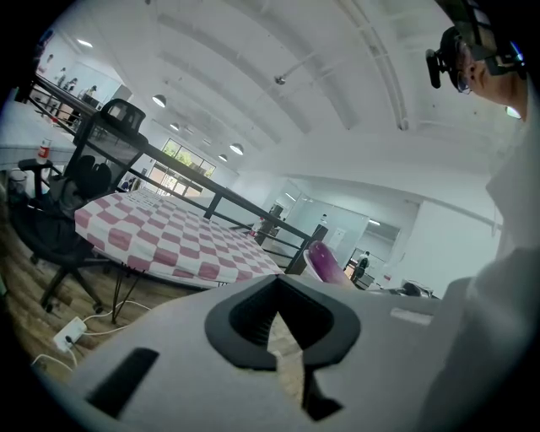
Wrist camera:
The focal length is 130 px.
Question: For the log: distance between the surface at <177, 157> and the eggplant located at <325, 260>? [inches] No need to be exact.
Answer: Straight line: 314 inches.

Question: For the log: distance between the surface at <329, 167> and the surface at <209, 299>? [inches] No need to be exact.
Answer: Straight line: 116 inches.

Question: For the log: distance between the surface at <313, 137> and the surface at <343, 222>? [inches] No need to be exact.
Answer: Straight line: 109 inches.

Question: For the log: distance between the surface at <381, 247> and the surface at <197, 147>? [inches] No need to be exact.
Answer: Straight line: 384 inches.

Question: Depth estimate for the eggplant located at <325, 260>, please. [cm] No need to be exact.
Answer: Estimated at 24 centimeters.

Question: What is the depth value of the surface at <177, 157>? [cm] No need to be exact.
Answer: It's roughly 546 centimeters from the lens.

